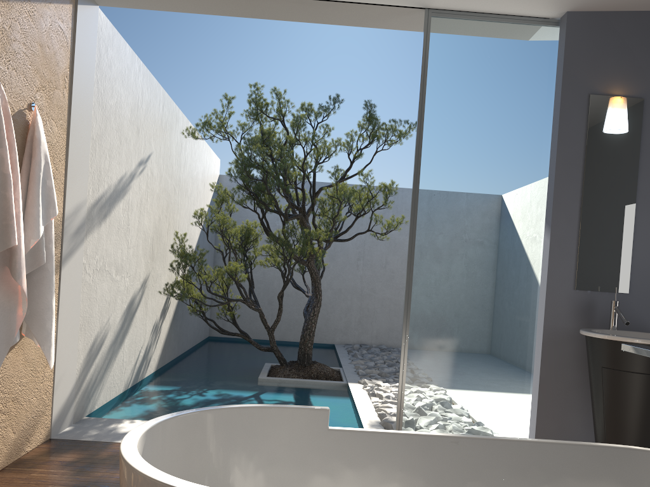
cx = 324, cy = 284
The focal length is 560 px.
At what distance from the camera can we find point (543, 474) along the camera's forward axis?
2081 mm

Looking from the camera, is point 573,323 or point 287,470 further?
point 573,323

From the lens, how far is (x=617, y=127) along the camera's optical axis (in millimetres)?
3580

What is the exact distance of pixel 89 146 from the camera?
4.00m

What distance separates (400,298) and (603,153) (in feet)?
20.1

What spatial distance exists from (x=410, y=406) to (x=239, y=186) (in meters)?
3.20

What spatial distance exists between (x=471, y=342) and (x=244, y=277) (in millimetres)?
2896

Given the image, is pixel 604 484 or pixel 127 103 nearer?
pixel 604 484

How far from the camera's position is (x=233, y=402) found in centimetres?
524

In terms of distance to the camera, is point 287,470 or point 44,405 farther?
point 44,405

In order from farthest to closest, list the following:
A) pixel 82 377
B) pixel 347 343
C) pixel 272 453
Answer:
pixel 347 343 > pixel 82 377 > pixel 272 453

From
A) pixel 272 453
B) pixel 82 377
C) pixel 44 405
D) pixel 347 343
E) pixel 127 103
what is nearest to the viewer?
pixel 272 453

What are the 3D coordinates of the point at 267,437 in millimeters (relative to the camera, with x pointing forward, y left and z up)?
(2041, 209, -559)

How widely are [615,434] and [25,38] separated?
3924mm

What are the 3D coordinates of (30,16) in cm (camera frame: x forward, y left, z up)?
(310, 162, 148)

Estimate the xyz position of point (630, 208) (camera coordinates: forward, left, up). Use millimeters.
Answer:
(3651, -1983, 494)

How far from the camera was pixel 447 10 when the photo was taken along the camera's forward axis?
3703mm

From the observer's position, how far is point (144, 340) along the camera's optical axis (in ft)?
18.7

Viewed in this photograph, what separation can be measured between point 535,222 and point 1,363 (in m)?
3.29

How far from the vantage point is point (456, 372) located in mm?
3771

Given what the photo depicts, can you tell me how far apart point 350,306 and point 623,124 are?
6370mm

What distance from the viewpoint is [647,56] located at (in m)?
3.64

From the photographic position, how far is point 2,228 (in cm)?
277
